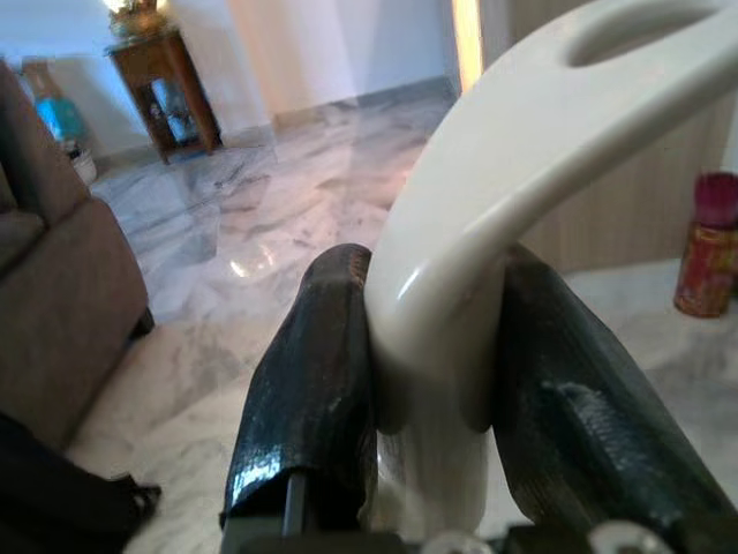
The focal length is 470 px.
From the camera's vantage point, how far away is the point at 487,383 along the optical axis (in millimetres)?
69

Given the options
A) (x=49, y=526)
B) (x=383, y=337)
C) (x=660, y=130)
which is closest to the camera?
(x=383, y=337)

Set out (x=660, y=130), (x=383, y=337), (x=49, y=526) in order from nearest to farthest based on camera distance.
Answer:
(x=383, y=337) → (x=660, y=130) → (x=49, y=526)

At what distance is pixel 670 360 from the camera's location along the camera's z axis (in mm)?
953

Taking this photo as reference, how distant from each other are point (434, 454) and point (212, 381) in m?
1.23

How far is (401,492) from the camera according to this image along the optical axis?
84 mm

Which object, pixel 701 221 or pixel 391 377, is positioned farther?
pixel 701 221

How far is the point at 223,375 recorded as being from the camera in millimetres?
1214

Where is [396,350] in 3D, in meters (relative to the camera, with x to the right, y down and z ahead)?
(0.004, 0.011, 0.065)

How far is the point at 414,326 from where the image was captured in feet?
0.20

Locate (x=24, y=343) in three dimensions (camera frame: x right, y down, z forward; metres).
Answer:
(-0.689, 0.148, 0.933)

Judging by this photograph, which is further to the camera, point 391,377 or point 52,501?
point 52,501

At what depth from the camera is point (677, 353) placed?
96.2cm

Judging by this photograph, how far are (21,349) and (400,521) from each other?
3.589 ft

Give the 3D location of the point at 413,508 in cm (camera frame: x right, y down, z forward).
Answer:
(0.8, 4.4, 8.7)

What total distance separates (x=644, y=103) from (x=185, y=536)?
1044 mm

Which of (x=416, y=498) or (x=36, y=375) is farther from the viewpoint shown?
(x=36, y=375)

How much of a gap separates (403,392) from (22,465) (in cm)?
103.3

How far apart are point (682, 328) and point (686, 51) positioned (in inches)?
44.38

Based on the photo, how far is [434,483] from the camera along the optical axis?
0.08 metres

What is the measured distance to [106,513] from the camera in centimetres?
87.5

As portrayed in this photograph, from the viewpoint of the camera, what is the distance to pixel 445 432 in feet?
0.24
